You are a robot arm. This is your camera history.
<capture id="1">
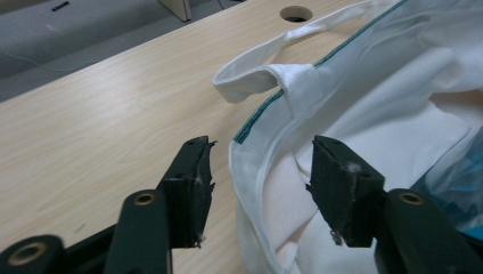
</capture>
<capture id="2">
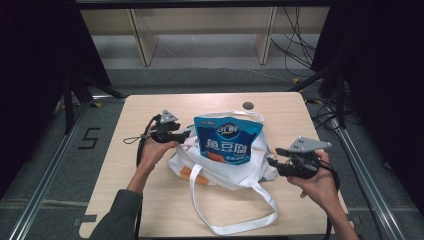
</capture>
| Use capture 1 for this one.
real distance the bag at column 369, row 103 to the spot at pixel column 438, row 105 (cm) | 8.7 |
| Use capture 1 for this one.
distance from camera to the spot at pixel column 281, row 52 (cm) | 32.8 |
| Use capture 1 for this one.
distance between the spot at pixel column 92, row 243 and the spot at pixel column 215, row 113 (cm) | 22.0 |
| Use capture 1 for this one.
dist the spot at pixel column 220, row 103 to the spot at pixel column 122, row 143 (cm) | 11.3 |
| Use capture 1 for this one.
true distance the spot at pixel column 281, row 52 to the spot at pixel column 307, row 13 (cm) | 11.4 |
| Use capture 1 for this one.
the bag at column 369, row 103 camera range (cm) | 24.0 |
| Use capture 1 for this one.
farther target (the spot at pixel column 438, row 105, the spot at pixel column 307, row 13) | spot at pixel column 307, row 13 |
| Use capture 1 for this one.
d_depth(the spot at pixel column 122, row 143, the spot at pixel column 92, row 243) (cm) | 19.6 |
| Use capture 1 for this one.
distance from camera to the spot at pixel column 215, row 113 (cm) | 27.5 |
